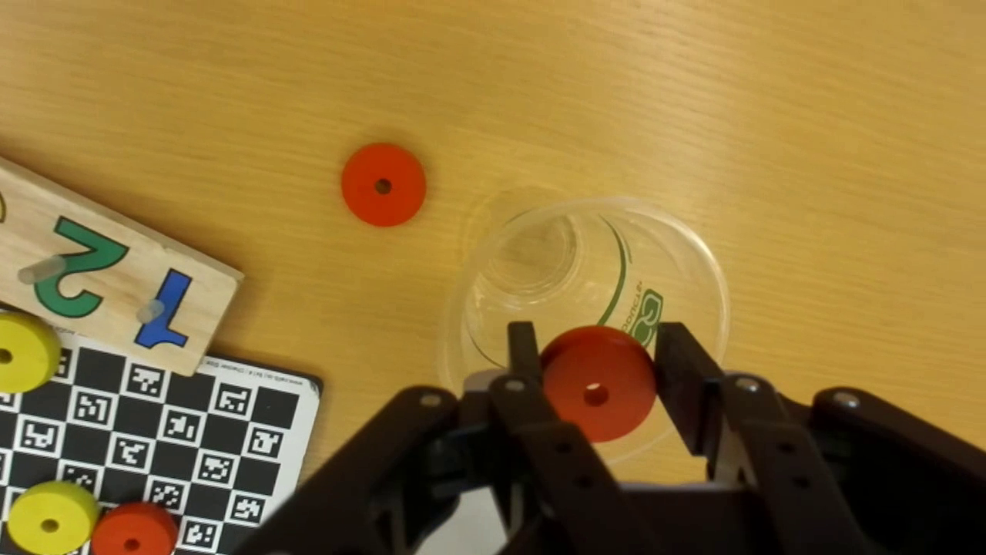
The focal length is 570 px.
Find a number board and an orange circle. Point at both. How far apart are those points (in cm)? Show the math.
Number board: pixel (132, 268), depth: about 24.2 cm
Orange circle: pixel (381, 172), depth: about 24.9 cm
Offset in the image plane: about 11.4 cm
Depth offset = 24.9 - 24.2 = 0.7 cm
Total distance = sqrt(offset in the image plane^2 + depth offset^2) = sqrt(11.4^2 + 0.7^2) = 11.4 cm
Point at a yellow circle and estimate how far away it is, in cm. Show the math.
Pixel: (28, 338)
Opposite edges: (30, 315), (30, 389)
Span in the image = 389 - 315 = 74 px
Actual span: about 3.3 cm
Distance = focal length * actual span / span in the image = 570 * 3.3 / 74 = 25.4 cm
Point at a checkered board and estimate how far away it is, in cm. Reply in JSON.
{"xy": [189, 444], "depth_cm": 28.0}
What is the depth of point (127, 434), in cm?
27.4
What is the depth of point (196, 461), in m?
0.283
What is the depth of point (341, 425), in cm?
29.9
